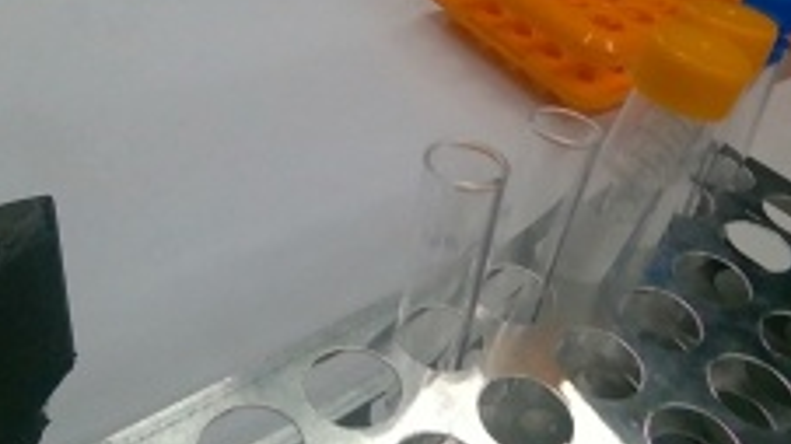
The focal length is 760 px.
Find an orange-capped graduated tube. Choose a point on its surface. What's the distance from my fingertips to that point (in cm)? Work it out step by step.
Where the fingertips would meet: pixel (427, 223), depth ≈ 11.2 cm
Orange-capped graduated tube: pixel (691, 68), depth ≈ 14.2 cm
Forward = object depth - fingertip depth = 14.2 - 11.2 = 3.0 cm
Right of the fingertips ≈ 5.2 cm
Down from the fingertips ≈ -2.9 cm
Straight-line distance = √(forward² + right² + down²) = √(3.0² + 5.2² + (-2.9)²) = 6.7 cm
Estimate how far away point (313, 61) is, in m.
0.38
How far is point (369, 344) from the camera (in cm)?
15.3
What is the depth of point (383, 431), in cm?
13.8
